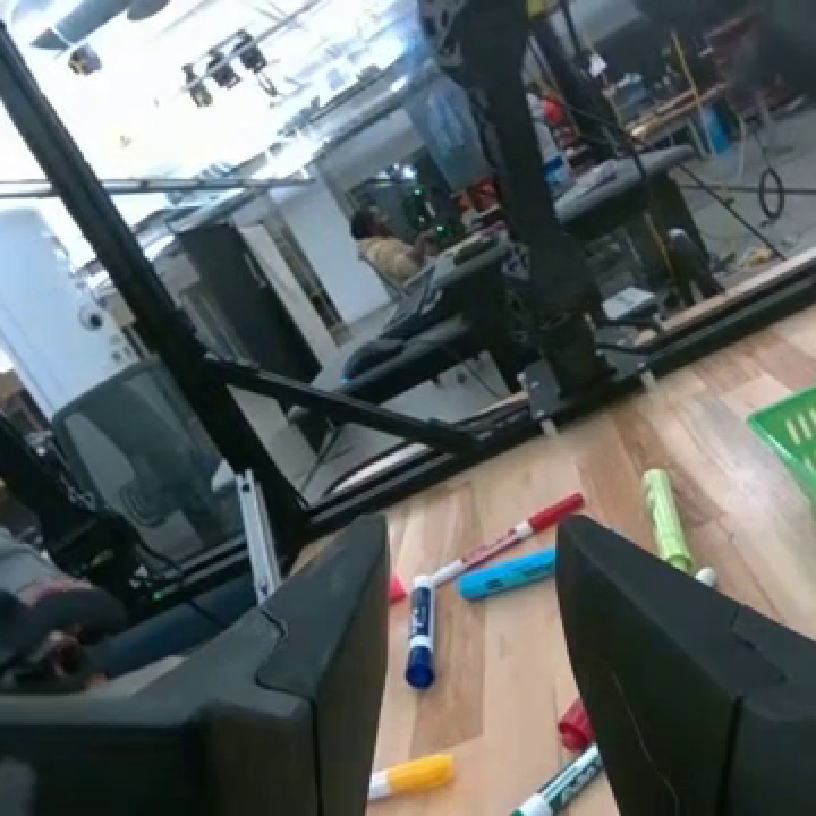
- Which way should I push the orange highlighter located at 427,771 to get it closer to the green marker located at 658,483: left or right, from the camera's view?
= right
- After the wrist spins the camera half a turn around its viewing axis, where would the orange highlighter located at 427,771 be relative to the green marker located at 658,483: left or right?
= right
